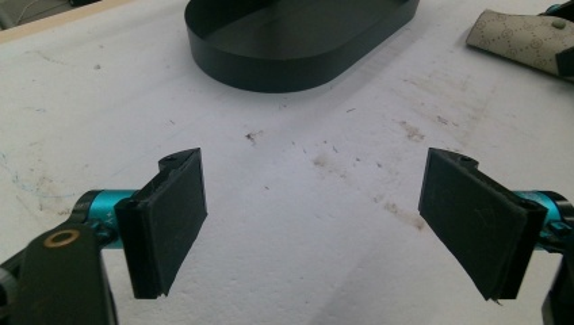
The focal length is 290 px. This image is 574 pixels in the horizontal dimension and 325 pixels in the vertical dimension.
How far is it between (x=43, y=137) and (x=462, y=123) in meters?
0.298

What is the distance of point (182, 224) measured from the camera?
86mm

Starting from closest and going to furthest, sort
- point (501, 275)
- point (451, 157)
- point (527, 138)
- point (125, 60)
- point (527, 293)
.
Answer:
point (501, 275) < point (451, 157) < point (527, 293) < point (527, 138) < point (125, 60)

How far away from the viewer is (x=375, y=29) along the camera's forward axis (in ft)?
0.858

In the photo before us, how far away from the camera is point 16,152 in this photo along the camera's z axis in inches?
7.34

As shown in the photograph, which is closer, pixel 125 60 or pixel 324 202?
pixel 324 202

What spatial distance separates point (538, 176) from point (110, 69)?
332 mm

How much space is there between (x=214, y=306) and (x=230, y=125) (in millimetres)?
120

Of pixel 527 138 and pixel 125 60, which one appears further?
pixel 125 60

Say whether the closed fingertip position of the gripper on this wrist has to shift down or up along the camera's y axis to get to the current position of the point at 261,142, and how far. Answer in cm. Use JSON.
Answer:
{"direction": "up", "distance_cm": 2.1}

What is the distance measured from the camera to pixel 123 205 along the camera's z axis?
70mm

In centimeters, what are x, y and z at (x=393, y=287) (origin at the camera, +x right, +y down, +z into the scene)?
(5.2, 6.2, 14.4)

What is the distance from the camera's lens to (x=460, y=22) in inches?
13.13

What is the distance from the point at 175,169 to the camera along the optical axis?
8.8 centimetres

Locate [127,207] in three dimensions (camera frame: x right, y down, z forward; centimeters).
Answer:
(-3.7, 1.1, 6.8)

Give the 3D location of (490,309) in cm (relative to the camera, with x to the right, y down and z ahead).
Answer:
(9.8, 7.1, 14.0)

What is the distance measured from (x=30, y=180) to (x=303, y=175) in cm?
16.4

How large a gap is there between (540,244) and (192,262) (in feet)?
0.450

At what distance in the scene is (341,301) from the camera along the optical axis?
0.139m

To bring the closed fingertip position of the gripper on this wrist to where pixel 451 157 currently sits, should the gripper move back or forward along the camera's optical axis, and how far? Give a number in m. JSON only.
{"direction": "back", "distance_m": 0.020}

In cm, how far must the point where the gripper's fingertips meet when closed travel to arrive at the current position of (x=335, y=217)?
6.2

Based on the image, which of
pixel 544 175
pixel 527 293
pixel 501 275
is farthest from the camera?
pixel 544 175

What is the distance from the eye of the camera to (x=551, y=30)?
26.3 cm

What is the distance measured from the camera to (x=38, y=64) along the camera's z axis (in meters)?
0.247

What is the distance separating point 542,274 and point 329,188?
0.383 ft

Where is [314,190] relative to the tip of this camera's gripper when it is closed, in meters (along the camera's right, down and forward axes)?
(0.007, 0.009, 0.065)

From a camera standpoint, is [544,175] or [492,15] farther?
[492,15]
